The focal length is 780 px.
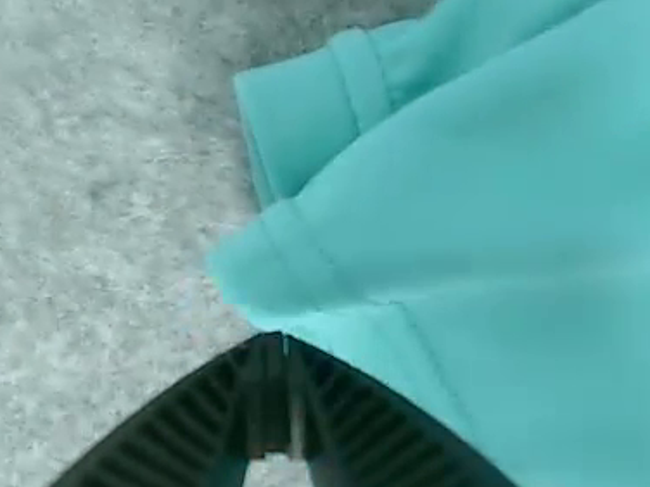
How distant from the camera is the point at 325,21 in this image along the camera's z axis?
0.531 ft

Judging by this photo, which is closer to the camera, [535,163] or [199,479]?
[199,479]

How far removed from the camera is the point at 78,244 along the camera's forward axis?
17.8 centimetres

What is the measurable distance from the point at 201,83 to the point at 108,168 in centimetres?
2.9

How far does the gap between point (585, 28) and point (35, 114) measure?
0.375 ft

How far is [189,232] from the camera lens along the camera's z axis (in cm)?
17.6

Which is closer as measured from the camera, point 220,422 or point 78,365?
point 220,422

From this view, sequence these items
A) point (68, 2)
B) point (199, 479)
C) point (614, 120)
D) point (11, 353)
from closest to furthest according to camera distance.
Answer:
point (199, 479) → point (614, 120) → point (68, 2) → point (11, 353)

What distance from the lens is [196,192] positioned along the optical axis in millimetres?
174

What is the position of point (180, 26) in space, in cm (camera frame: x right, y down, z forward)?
(-3.0, -4.6, 16.3)

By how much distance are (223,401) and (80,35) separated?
0.092m

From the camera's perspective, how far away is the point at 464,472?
0.096 m

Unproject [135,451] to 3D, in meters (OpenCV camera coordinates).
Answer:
(-0.024, 0.027, 0.101)

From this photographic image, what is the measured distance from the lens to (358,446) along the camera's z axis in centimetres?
10.3

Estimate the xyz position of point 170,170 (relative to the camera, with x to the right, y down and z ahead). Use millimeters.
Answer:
(-34, -16, 172)

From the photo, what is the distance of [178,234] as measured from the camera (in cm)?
17.7

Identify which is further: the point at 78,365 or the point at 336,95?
the point at 78,365

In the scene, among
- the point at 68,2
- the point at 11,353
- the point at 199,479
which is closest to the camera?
the point at 199,479

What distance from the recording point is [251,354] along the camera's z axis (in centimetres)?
12.4

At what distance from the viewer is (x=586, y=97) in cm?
13.2

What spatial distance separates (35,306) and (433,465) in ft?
0.388

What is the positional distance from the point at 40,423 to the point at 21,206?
54 millimetres
